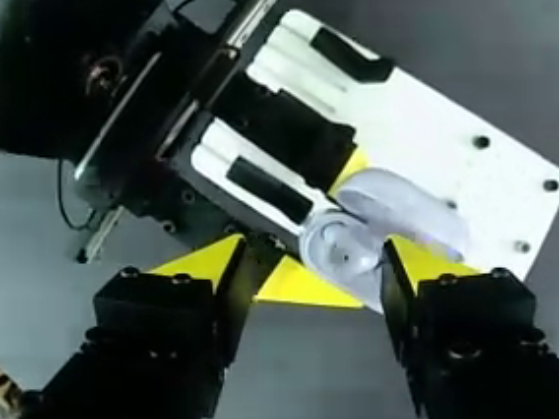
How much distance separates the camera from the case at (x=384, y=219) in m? 0.127 m
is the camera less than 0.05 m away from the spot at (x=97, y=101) Nope
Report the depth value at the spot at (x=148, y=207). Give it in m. 0.149 m
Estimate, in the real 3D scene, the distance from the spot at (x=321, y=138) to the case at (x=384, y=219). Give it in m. 0.038 m
